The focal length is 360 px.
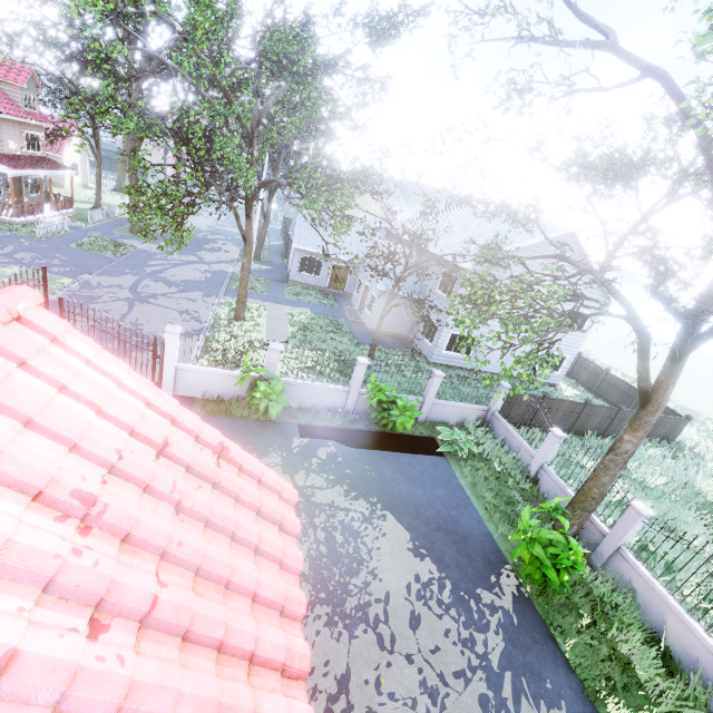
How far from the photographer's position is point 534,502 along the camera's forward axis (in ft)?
41.8

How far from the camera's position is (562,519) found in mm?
9273

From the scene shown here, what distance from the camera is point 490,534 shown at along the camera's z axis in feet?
35.6

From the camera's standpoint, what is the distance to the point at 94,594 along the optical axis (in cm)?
259

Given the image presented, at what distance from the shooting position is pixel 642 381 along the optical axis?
9.45 m

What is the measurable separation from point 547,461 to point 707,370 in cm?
5756

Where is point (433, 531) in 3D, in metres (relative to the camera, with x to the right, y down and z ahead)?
(2.24, 5.07, 10.30)

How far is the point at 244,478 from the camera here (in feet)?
16.6

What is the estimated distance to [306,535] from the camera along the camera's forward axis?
9055 millimetres

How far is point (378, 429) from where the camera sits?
14.1 meters

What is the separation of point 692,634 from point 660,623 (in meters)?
0.69

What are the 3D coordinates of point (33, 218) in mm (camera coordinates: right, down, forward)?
(-22278, -9504, 24625)

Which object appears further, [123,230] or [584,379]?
[123,230]

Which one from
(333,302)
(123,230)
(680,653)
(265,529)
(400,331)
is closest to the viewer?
(265,529)

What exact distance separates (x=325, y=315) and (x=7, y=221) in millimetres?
21252

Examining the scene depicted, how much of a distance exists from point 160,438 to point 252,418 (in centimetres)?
877

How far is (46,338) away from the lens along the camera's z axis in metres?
3.76

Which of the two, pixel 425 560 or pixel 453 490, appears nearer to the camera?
pixel 425 560

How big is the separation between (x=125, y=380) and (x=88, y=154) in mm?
53556

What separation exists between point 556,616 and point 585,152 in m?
28.4

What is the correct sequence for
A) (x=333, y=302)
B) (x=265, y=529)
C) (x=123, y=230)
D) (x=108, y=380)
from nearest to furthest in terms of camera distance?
1. (x=108, y=380)
2. (x=265, y=529)
3. (x=333, y=302)
4. (x=123, y=230)

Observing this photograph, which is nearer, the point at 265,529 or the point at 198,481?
the point at 198,481

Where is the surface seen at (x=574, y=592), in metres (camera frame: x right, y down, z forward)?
(6.01, 6.50, 9.84)
